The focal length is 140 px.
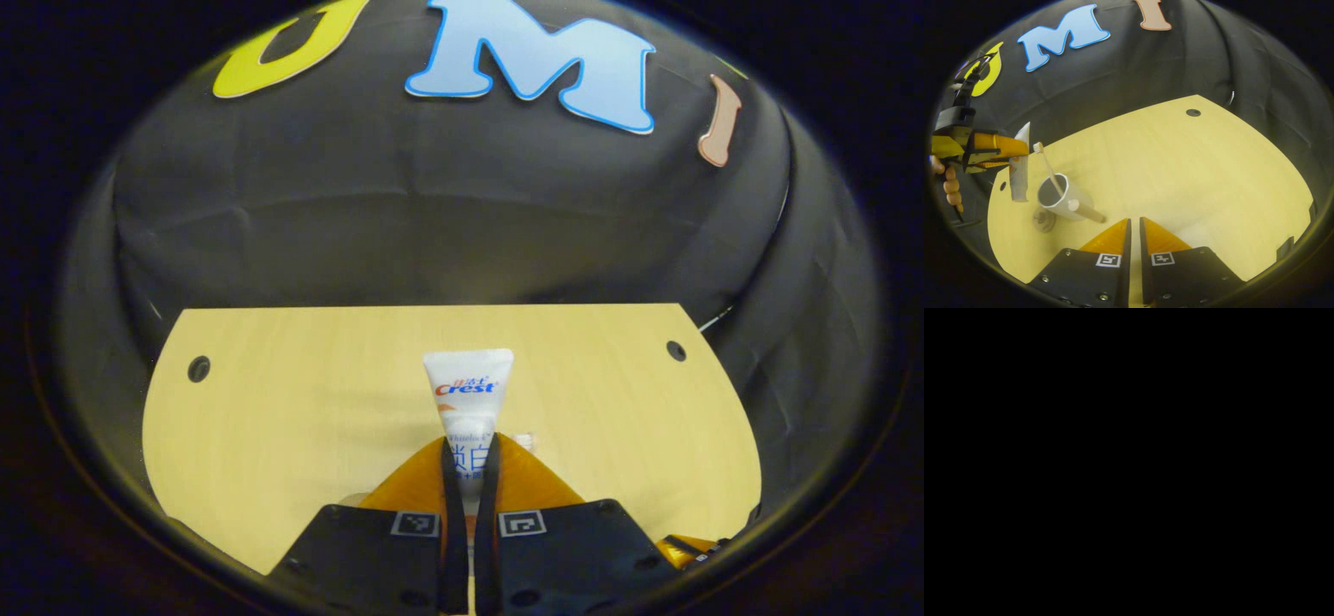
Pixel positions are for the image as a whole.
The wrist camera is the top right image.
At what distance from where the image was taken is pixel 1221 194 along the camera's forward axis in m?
0.22

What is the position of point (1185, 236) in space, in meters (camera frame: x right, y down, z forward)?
(0.094, 0.151, 0.182)

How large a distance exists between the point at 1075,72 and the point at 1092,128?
0.25 meters

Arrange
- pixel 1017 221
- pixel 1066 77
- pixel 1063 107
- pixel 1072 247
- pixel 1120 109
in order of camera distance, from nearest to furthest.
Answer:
1. pixel 1072 247
2. pixel 1017 221
3. pixel 1066 77
4. pixel 1063 107
5. pixel 1120 109

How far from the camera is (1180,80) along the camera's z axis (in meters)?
0.50

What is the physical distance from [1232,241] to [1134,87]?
57.9 centimetres

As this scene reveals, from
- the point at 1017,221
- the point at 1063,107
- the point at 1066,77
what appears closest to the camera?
the point at 1017,221

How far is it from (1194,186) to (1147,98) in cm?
42.6

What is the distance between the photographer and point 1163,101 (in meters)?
0.55

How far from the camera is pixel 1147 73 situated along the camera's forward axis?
455 millimetres

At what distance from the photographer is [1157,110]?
0.50 metres

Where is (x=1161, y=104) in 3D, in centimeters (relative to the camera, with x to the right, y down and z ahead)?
(12.7, -22.8, 52.9)

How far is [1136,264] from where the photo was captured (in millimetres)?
157

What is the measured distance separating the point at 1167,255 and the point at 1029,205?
1.294 feet

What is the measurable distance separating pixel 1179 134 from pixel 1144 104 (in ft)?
0.81

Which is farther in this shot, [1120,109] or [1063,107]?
[1120,109]

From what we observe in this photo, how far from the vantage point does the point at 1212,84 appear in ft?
1.64

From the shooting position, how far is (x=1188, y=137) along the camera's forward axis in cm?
35.6

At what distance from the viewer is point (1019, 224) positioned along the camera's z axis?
0.25 meters

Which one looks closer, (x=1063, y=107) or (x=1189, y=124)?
(x=1189, y=124)

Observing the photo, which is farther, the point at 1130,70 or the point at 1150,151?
the point at 1130,70

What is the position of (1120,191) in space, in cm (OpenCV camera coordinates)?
(-1.7, 8.8, 28.2)

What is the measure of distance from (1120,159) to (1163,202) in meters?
0.17
